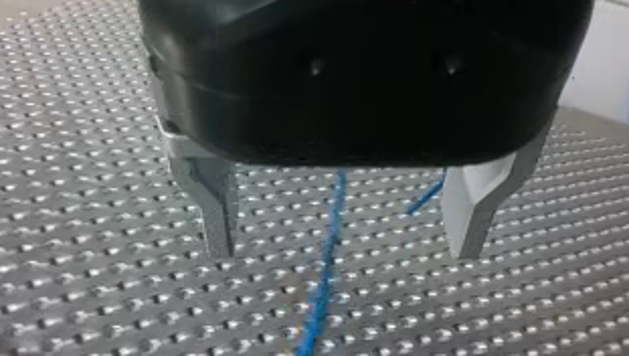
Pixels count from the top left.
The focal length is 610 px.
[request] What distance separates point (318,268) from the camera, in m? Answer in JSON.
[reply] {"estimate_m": 0.376}
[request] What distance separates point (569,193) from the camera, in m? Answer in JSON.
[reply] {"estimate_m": 0.522}
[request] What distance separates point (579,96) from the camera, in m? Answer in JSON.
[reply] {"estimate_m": 1.042}
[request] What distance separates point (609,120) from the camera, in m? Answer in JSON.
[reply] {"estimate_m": 0.678}
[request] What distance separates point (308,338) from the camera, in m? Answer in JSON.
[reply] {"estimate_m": 0.324}
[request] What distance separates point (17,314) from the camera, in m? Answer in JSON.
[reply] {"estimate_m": 0.297}
